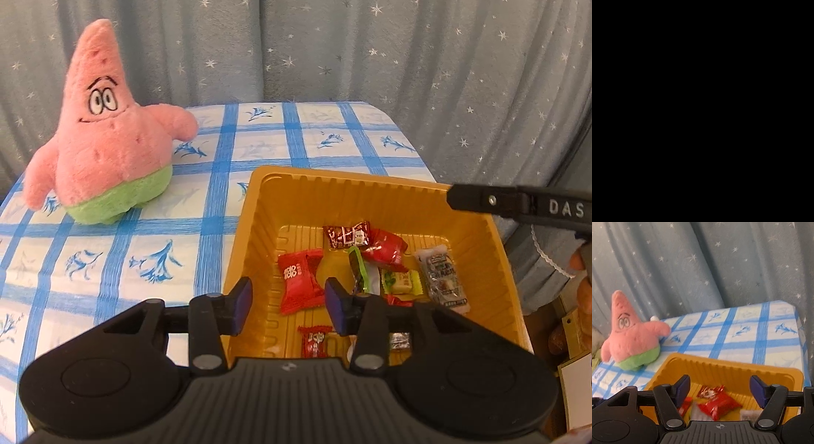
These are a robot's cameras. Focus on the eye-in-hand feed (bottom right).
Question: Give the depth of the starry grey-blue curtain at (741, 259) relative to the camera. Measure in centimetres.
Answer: Approximately 52.4 cm.

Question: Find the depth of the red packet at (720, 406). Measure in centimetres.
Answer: Approximately 23.2 cm.

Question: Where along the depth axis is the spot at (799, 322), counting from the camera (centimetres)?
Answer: Approximately 41.2 cm.

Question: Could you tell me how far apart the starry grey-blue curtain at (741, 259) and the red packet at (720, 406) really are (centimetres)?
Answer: Approximately 50.3 cm.

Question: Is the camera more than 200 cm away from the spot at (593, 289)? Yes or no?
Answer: No.

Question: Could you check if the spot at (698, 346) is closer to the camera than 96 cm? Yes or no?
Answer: Yes.

